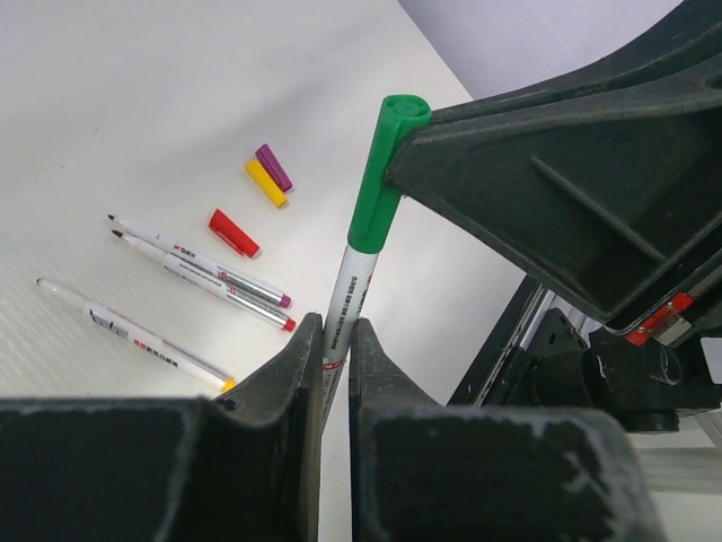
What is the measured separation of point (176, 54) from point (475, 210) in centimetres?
33.8

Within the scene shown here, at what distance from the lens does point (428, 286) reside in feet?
1.368

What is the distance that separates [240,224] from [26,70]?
0.550 feet

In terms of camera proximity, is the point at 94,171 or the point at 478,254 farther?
the point at 478,254

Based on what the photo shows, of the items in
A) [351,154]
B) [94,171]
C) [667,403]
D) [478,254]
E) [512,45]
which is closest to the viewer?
[94,171]

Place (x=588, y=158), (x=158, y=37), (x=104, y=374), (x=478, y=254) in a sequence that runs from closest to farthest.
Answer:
1. (x=588, y=158)
2. (x=104, y=374)
3. (x=158, y=37)
4. (x=478, y=254)

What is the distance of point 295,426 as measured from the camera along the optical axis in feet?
0.279

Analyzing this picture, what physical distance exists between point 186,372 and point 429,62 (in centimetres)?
46.7

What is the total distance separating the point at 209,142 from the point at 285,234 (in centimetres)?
9.2

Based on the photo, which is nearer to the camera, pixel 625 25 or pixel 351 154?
pixel 351 154

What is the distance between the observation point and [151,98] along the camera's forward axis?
1.076ft

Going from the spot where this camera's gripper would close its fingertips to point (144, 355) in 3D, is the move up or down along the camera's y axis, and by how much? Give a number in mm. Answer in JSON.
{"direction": "down", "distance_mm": 31}

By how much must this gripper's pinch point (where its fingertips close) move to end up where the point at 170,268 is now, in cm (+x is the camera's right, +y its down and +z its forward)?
(-12.5, -2.3, 14.0)

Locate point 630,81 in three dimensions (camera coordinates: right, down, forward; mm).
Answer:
(71, -50, 115)

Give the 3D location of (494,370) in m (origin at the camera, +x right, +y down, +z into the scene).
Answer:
(0.132, 0.094, 0.430)

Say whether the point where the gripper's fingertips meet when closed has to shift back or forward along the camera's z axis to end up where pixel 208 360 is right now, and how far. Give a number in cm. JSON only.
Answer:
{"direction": "forward", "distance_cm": 13.8}

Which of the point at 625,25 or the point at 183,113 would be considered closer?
the point at 183,113

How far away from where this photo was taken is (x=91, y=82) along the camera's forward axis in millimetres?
308

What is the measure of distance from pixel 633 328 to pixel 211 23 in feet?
1.332

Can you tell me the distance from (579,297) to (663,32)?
7.8 cm

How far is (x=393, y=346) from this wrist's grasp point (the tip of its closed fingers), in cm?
22.8

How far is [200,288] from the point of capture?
30.0cm

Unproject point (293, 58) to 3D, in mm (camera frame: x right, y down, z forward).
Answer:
(-63, -207, 423)

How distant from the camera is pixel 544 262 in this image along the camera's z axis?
12.5cm

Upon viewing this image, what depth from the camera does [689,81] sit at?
4.14 inches

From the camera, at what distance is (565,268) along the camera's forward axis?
12.8 centimetres

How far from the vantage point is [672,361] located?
0.325 meters
